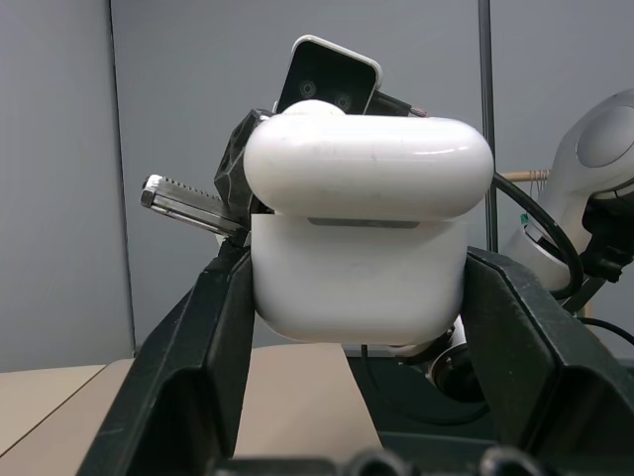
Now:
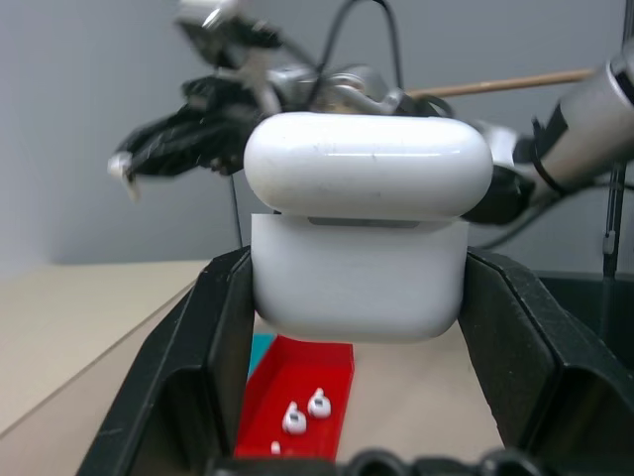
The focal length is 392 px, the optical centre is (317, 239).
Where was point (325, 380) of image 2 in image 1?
out of view
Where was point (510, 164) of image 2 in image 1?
hidden
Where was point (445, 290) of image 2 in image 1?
moved
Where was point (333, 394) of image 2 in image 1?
out of view
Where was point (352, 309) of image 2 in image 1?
moved
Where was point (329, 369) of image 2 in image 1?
out of view
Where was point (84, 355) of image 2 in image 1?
out of view
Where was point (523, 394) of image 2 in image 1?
on the gripper
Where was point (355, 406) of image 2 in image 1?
out of view
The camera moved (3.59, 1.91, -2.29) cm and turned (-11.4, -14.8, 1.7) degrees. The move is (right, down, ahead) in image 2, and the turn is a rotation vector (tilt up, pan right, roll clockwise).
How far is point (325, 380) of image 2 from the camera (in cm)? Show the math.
In image 1: out of view, so can't triangulate
Depth ~ 35.7 cm
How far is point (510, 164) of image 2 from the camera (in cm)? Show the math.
In image 1: hidden, so can't triangulate
Depth ~ 33.4 cm
